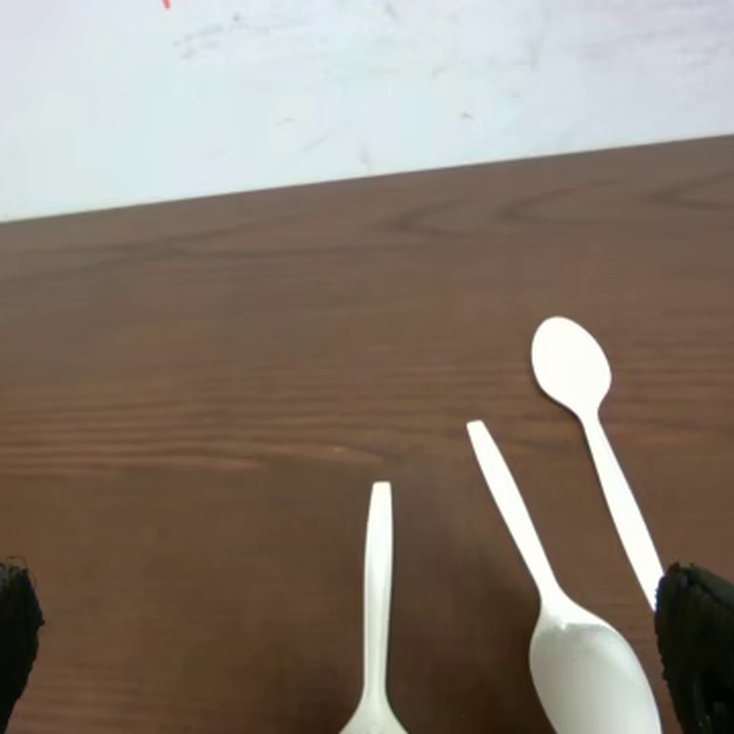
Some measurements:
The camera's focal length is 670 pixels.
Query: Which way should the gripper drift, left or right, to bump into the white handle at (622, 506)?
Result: right
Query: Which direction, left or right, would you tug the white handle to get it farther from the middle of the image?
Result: right
